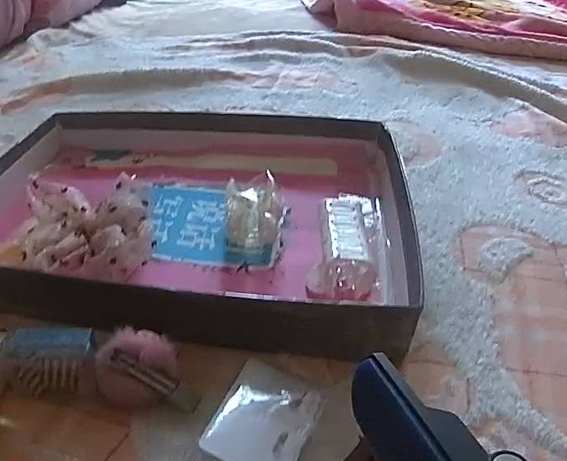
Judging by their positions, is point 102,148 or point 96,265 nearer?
point 96,265

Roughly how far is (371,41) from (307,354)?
0.576 meters

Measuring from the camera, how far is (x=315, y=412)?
21.5 centimetres

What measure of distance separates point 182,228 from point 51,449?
0.591 ft

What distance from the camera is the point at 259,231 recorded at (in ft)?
1.038

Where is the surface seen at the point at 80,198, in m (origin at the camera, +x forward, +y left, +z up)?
(0.304, 0.129, 0.021)

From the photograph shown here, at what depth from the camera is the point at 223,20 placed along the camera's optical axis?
2.994 ft

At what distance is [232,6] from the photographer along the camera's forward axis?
1.036 meters

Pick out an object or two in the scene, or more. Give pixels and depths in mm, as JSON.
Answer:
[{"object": "spotted scrunchie", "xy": [88, 225], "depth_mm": 289}]

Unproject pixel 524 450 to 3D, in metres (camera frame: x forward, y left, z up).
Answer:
(0.200, -0.119, -0.099)

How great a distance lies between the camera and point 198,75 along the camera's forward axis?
0.601 metres

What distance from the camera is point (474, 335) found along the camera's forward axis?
266 millimetres

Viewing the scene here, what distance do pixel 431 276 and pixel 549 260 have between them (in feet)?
0.318

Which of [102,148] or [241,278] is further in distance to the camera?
[102,148]

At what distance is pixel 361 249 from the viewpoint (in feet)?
0.860

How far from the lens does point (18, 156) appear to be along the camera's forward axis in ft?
1.222

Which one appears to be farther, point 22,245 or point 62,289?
point 22,245

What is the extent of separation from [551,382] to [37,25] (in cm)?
104.0
